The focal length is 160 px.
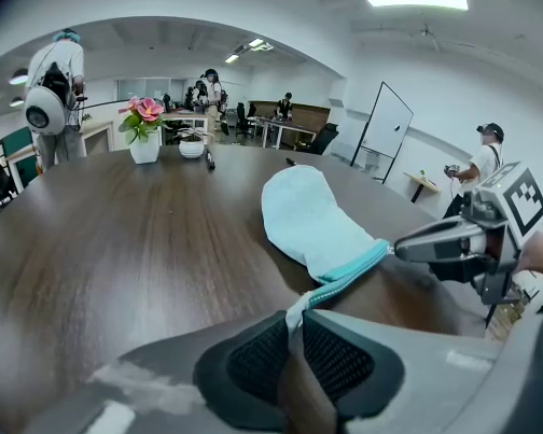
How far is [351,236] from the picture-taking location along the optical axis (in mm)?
199

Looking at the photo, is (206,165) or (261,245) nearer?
(261,245)

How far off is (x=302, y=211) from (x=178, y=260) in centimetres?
15.3

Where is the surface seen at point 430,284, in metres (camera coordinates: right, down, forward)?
(0.229, 0.096, 0.159)

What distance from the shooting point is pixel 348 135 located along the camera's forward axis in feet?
9.795

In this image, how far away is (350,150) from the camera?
260.8cm

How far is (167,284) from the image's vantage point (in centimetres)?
12.3

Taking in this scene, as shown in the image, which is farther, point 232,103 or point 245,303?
point 232,103

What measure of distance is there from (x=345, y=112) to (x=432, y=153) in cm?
192.0

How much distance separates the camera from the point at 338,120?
10.203 ft

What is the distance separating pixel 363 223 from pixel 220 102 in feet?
10.467

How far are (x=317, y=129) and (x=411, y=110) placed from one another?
2219mm

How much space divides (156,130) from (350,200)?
1.526 ft

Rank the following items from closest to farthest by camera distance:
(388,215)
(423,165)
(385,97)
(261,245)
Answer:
(261,245) → (388,215) → (385,97) → (423,165)

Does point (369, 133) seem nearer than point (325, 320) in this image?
No

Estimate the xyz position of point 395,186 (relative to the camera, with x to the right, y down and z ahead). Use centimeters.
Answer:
(222.6, -59.1, 244.1)

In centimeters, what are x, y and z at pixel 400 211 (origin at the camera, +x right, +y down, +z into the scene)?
(35.6, -2.1, 37.3)

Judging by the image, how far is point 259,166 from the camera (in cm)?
42.3

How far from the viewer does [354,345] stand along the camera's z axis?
0.173 ft

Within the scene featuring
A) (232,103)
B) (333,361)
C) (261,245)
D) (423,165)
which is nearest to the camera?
(333,361)

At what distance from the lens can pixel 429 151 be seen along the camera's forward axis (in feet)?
6.060

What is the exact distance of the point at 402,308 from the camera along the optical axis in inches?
5.03

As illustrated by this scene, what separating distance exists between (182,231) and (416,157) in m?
3.301
